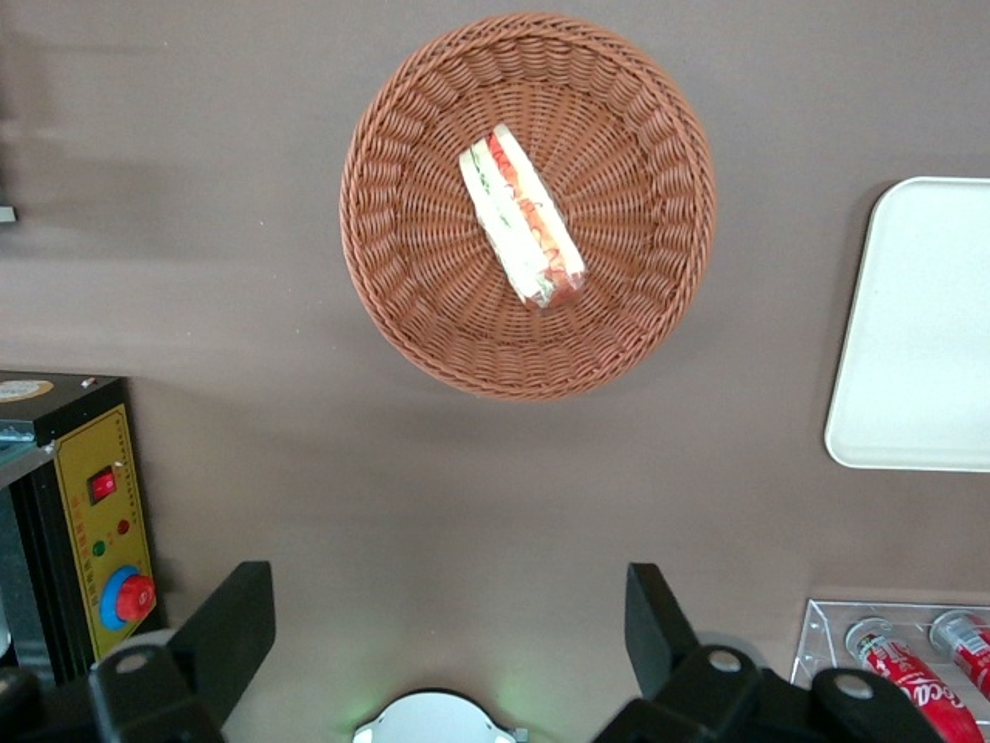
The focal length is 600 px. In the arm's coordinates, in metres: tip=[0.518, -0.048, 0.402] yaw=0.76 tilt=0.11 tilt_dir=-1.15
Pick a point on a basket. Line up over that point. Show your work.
Basket: at (607, 127)
Where the gripper would land: (499, 320)
Offset right in the image ≈ 0.089 m
Offset up in the image ≈ 0.159 m
Image right, in the arm's axes = (cos(yaw), sin(yaw)) = (cos(0.76), sin(0.76)) = (0.725, 0.689)
Image up, in the arm's axes = (-sin(yaw), cos(yaw)) = (-0.689, 0.725)
Move = offset right × image right + offset up × image up = 0.089 × (0.725, 0.689) + 0.159 × (-0.689, 0.725) = (-0.045, 0.177) m
Goal = tip + move = (0.518, -0.048) + (-0.045, 0.177) = (0.473, 0.129) m
Length of the move = √((-0.045)² + 0.177²) = 0.183 m
Lined up to begin with (within 0.02 m)? 0.183 ≥ 0.02, so no
